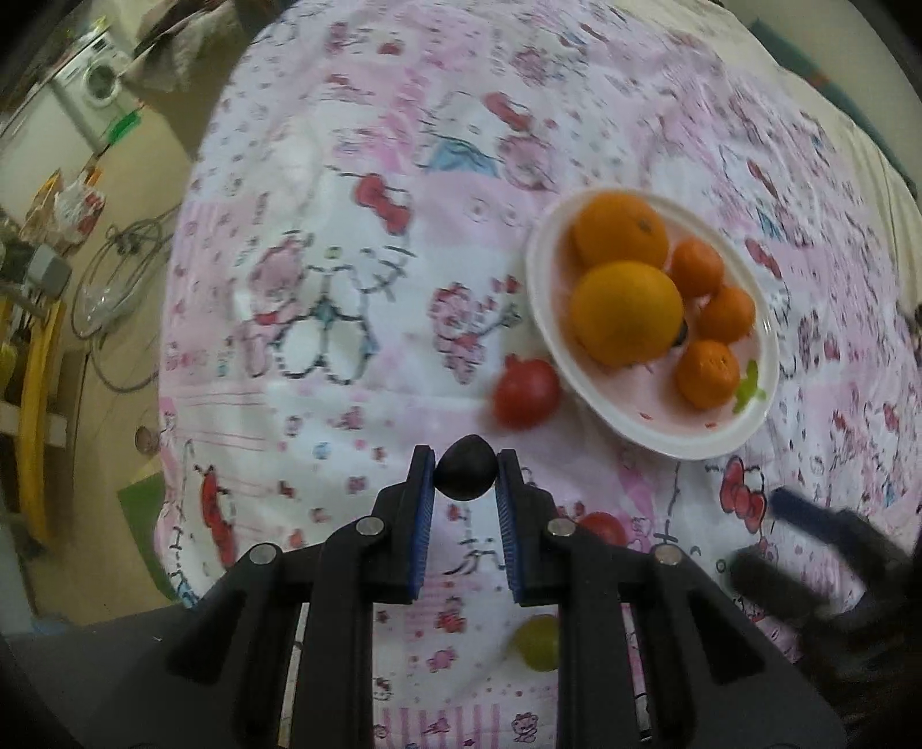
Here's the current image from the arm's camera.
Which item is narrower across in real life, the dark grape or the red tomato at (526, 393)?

the dark grape

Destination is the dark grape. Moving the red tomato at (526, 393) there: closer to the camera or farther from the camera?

closer

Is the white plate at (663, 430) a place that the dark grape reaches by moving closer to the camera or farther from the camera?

farther

